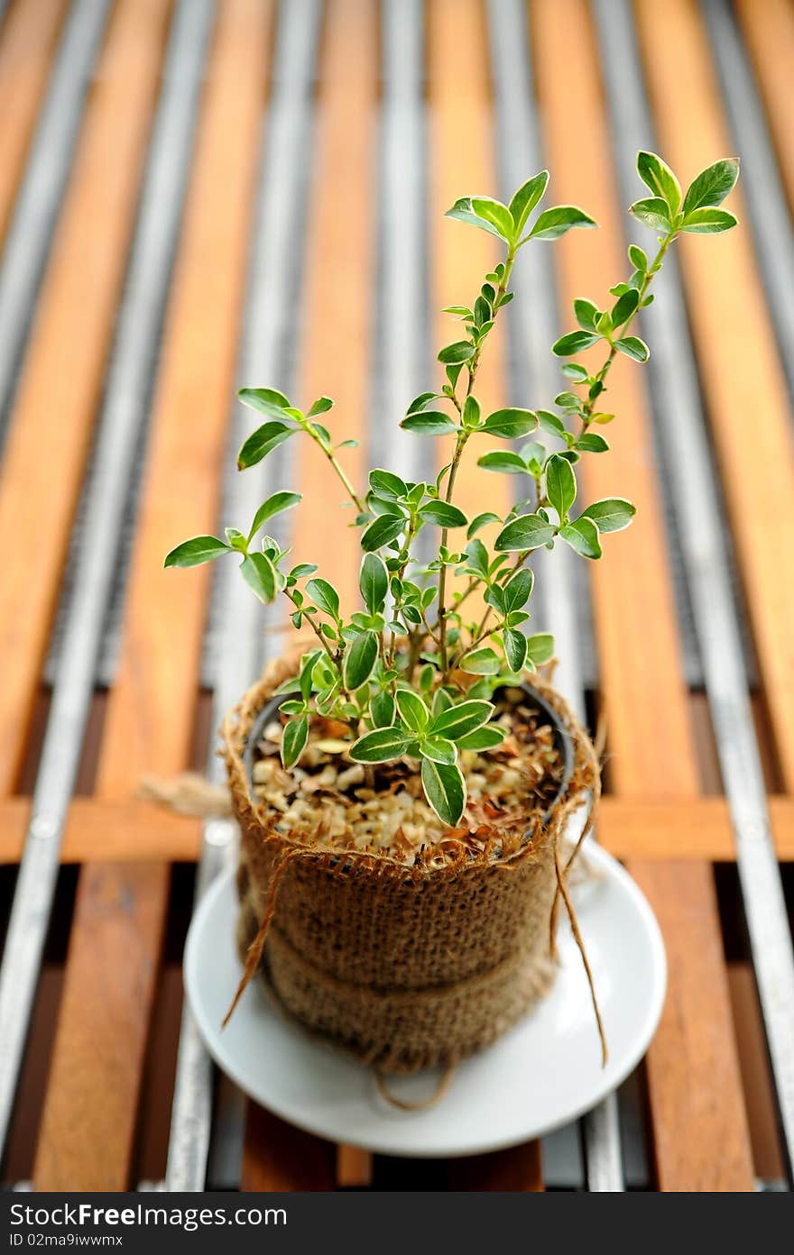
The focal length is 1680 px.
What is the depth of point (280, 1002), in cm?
49.4
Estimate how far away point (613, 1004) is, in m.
0.497
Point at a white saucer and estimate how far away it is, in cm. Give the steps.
Location: (479, 1083)
Edges: (215, 1060), (660, 1012)
Size in the image = √((660 − 215)² + (1060 − 1012)²) = 448 px
Physical size ≈ 12.9 cm
Depth = focal length × physical size ÷ size in the image = 1680 × 12.9 ÷ 448 = 48.4 cm
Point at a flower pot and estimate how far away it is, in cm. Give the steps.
Location: (401, 918)
Edges: (239, 892), (548, 937)
Size in the image = √((548 − 239)² + (937 − 892)²) = 312 px
Physical size ≈ 8.5 cm
Depth = focal length × physical size ÷ size in the image = 1680 × 8.5 ÷ 312 = 45.8 cm
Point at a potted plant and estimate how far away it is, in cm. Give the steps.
Location: (429, 685)
Edges: (348, 1049), (543, 171)
Size in the image = √((543 − 348)² + (1049 − 171)²) = 899 px
Physical size ≈ 23.8 cm
Depth = focal length × physical size ÷ size in the image = 1680 × 23.8 ÷ 899 = 44.5 cm
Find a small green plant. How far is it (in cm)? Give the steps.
Location: (428, 604)
Edges: (291, 764), (653, 157)
Size in the image = √((653 − 291)² + (764 − 157)²) = 707 px
Physical size ≈ 17.8 cm
Depth = focal length × physical size ÷ size in the image = 1680 × 17.8 ÷ 707 = 42.3 cm
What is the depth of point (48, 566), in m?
0.660
